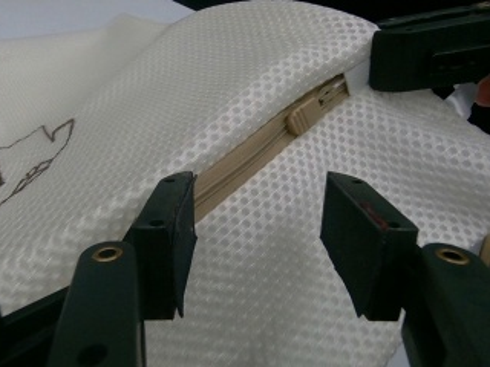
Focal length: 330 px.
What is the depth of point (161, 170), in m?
0.108
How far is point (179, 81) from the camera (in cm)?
17.0
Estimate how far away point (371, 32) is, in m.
0.129
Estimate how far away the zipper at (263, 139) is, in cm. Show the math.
Actual size ≈ 1.3 cm
Opposite edges: (256, 130), (277, 154)
Size in pixels = √((277 - 256)² + (154 - 130)²) = 32 px
Distance = focal length · actual size / size in pixels = 330 · 1.3 / 32 = 13.4 cm
